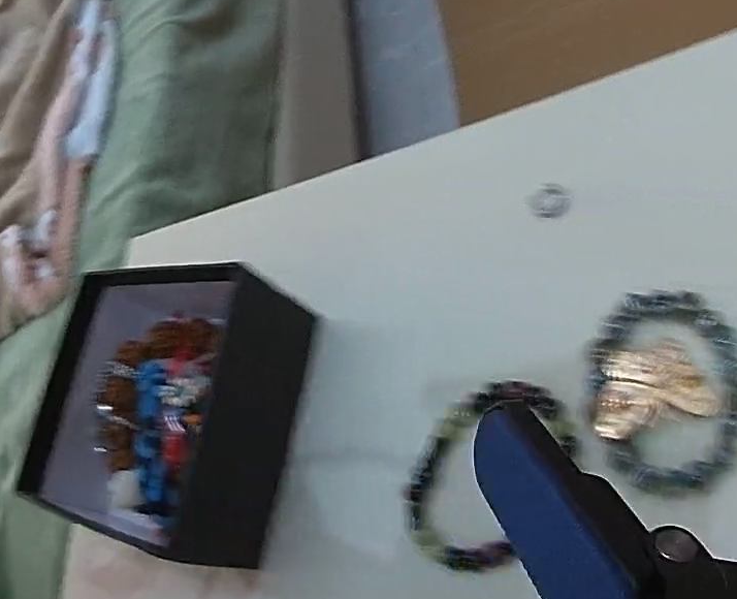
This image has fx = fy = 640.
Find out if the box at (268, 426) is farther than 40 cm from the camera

No.

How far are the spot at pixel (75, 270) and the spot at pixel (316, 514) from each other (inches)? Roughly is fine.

10

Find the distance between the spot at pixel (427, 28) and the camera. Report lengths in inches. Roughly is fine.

38

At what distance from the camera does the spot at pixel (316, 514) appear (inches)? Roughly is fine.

10

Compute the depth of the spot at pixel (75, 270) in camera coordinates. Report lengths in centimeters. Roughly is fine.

41

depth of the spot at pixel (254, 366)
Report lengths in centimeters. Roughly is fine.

24

